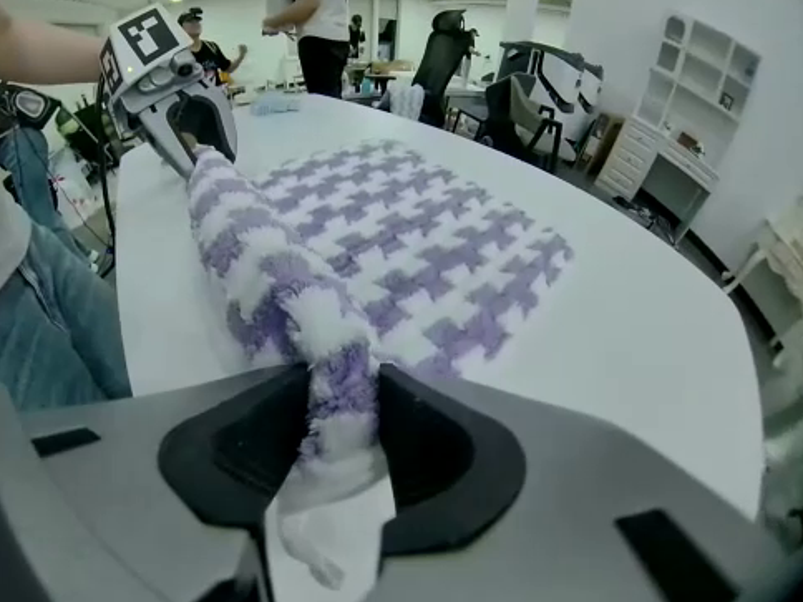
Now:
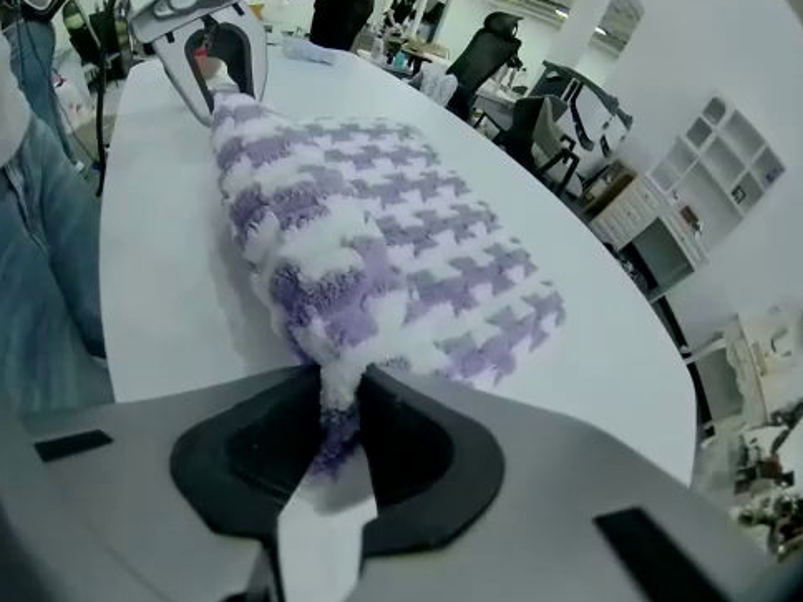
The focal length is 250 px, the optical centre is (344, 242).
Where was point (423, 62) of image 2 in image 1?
[388, 80]
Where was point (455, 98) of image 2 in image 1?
[426, 106]
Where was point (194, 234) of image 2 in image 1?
[202, 286]
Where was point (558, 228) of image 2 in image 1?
[545, 195]
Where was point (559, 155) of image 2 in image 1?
[542, 126]
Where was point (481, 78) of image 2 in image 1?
[446, 78]
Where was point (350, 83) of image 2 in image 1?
[321, 122]
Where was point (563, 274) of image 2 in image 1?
[559, 237]
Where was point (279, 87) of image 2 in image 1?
[255, 142]
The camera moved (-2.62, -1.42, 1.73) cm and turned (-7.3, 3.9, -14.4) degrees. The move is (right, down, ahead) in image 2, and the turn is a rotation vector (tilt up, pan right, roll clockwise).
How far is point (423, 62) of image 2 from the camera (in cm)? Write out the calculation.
Same point in image 1: (388, 80)
Lens distortion: too large to triangulate
Estimated depth ~ 156.3 cm
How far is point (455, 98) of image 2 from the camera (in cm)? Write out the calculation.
Same point in image 1: (426, 106)
Lens distortion: too large to triangulate
Estimated depth ~ 135.9 cm
